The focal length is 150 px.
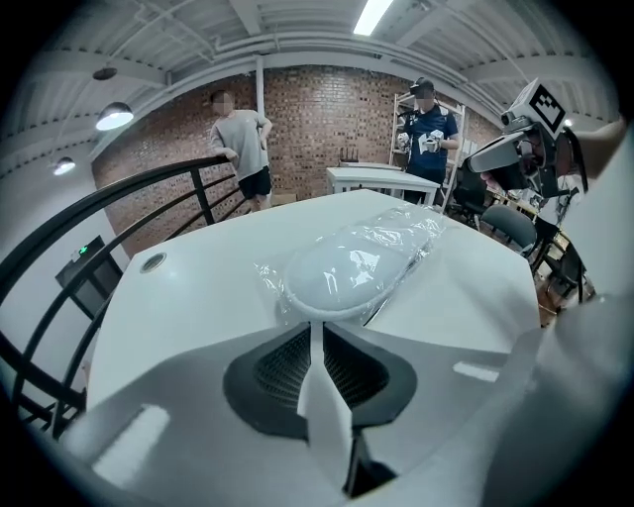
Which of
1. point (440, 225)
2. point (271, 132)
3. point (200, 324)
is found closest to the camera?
point (200, 324)

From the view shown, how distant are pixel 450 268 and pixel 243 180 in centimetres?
174.2

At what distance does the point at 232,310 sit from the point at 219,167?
3.032m

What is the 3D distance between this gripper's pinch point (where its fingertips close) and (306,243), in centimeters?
17.1

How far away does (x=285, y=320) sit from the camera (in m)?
0.147

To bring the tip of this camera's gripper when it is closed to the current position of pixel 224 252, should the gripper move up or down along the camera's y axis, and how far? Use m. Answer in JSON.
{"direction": "up", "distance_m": 0.049}

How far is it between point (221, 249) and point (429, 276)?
0.352 meters

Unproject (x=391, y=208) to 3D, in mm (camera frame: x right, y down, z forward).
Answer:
(223, -123, 407)

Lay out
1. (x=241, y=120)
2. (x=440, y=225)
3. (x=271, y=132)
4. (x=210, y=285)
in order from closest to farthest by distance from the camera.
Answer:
(x=210, y=285), (x=440, y=225), (x=241, y=120), (x=271, y=132)

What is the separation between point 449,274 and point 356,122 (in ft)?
8.997

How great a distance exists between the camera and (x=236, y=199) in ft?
8.357

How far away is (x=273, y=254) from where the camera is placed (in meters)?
0.239

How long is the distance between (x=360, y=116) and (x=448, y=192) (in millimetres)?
1924

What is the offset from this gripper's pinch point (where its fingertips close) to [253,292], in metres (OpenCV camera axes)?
(-0.087, 0.000, 0.066)

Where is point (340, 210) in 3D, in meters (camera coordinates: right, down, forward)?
(0.064, -0.107, 0.393)

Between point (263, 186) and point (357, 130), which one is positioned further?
point (357, 130)

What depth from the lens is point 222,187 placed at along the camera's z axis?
7.803 ft

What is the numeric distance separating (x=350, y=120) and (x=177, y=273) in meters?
2.806

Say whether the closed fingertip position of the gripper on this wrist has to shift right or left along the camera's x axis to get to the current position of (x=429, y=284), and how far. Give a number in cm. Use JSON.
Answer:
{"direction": "right", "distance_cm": 14.7}

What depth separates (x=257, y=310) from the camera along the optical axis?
0.155 metres

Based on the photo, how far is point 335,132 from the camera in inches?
79.05

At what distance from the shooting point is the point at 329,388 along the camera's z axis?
0.305 ft

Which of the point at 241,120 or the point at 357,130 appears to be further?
the point at 357,130

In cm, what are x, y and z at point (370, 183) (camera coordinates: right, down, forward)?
(35.8, -43.5, 90.4)

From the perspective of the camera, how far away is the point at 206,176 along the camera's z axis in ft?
7.302

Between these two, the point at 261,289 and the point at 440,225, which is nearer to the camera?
the point at 261,289

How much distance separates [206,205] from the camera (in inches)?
41.00
